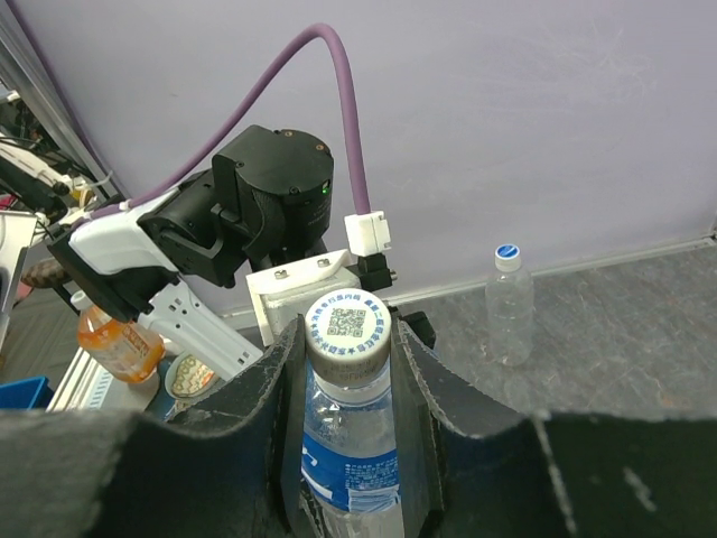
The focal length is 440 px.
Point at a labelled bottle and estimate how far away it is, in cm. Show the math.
Location: (126, 348)
Opposite edges: (79, 322), (154, 366)
Apparent size = √((154 − 79)² + (366 − 322)²) = 87 px
True size ≈ 15.3 cm
Distance from the camera = focal length × true size / apparent size = 440 × 15.3 / 87 = 77.4 cm
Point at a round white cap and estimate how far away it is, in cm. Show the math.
Location: (350, 319)
Opposite edges: (348, 289), (348, 386)
Apparent size = 386 − 289 = 97 px
True size ≈ 3.1 cm
Distance from the camera = focal length × true size / apparent size = 440 × 3.1 / 97 = 14.1 cm
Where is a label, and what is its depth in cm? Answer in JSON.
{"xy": [354, 484], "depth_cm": 17.8}
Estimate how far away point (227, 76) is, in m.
0.611
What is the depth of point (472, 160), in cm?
70.6
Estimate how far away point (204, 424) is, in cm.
6.8
